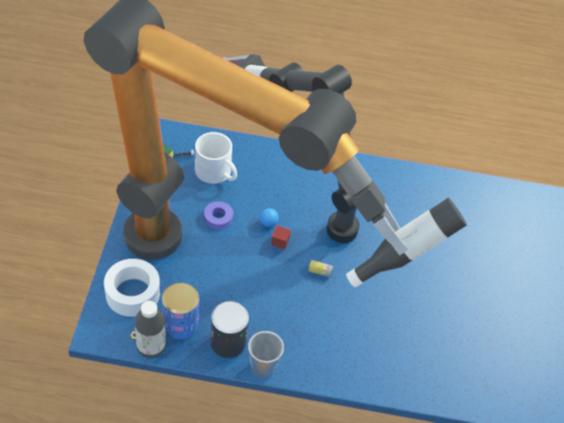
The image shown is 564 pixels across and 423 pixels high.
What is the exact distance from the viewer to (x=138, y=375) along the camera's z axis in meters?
2.828

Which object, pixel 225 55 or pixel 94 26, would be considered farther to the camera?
pixel 225 55

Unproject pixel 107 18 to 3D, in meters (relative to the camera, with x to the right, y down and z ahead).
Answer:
(-0.301, -0.332, 1.576)

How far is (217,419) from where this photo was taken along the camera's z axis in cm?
276.1

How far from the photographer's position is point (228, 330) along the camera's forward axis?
181.2 centimetres

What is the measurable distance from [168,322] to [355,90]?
201.6 centimetres

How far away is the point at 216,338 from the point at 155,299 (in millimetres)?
180

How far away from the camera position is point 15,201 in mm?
3199

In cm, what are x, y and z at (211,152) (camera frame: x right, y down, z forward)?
(-17.0, -14.2, 221.6)

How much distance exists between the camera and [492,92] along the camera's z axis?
374.2 centimetres

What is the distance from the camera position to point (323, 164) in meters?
1.579

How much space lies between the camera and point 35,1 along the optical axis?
3.850m

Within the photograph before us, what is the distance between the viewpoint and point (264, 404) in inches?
110.35

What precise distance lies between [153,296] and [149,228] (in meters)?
0.154

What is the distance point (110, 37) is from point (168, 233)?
0.589 metres

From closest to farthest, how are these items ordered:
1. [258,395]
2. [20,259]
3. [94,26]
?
1. [94,26]
2. [258,395]
3. [20,259]

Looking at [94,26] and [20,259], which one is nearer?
[94,26]

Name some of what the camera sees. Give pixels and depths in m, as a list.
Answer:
- bottle (412, 240): 1.614 m
- block (280, 237): 2.056 m
